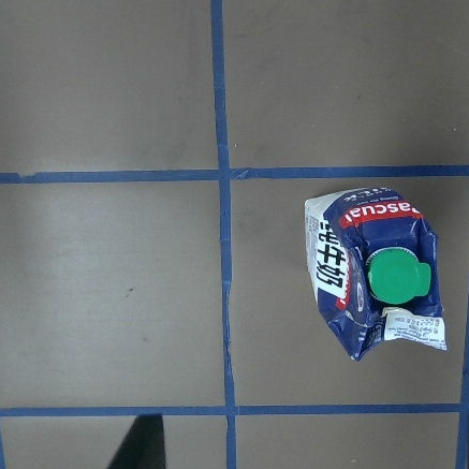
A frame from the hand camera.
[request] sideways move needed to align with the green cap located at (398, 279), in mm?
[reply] right 57
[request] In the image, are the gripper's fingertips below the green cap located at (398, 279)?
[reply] yes
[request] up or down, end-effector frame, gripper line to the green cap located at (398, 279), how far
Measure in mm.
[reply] up 26
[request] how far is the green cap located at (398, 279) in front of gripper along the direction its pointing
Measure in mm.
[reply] 125
